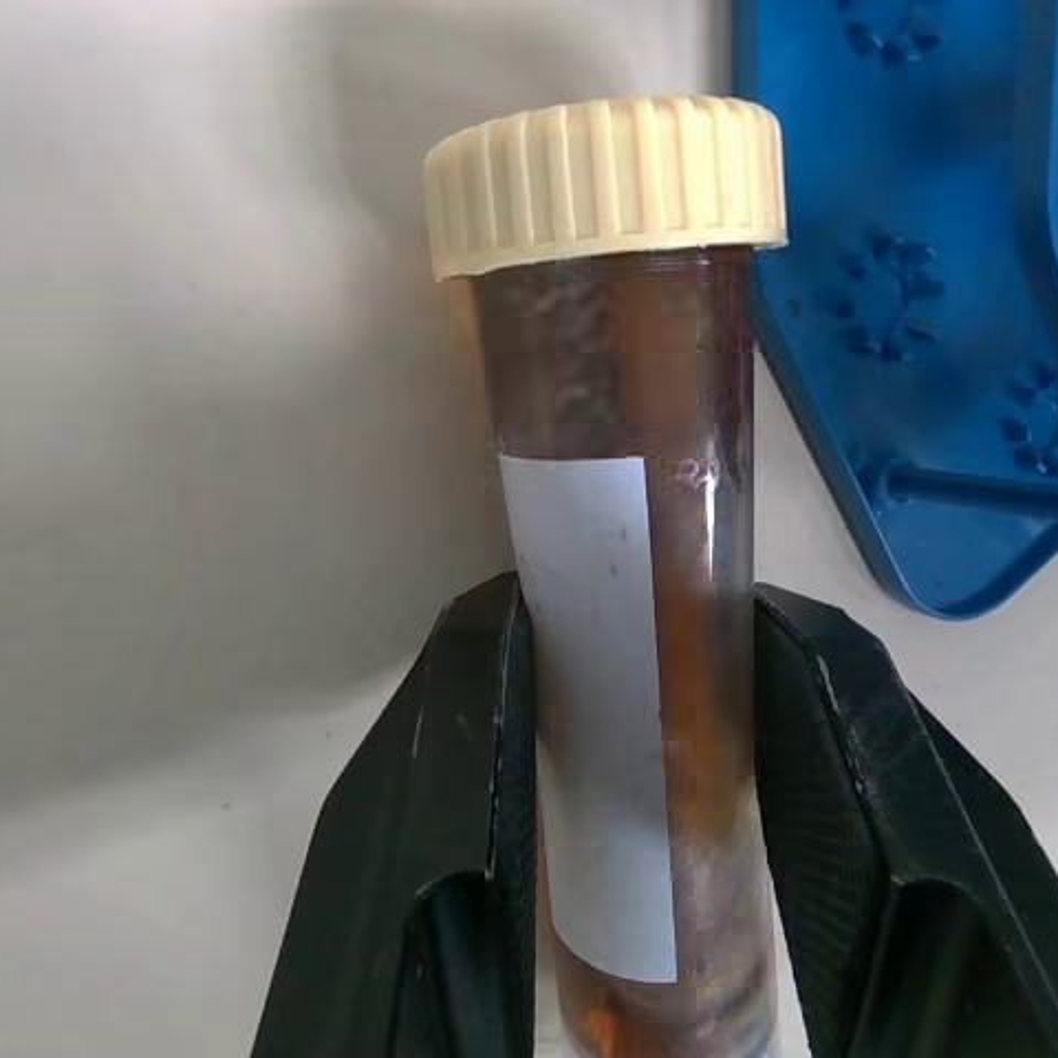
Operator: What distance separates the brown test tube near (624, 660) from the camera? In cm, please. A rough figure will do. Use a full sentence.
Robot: The distance from the camera to the brown test tube near (624, 660) is 8cm.
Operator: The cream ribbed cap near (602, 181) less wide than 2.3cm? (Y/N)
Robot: Y
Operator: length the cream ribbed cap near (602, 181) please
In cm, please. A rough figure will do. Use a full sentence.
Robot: The maximum extent of the cream ribbed cap near (602, 181) is roughly 3cm.
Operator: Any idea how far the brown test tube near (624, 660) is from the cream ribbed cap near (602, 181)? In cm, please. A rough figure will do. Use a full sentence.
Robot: The brown test tube near (624, 660) and the cream ribbed cap near (602, 181) sit about 4cm from each other.
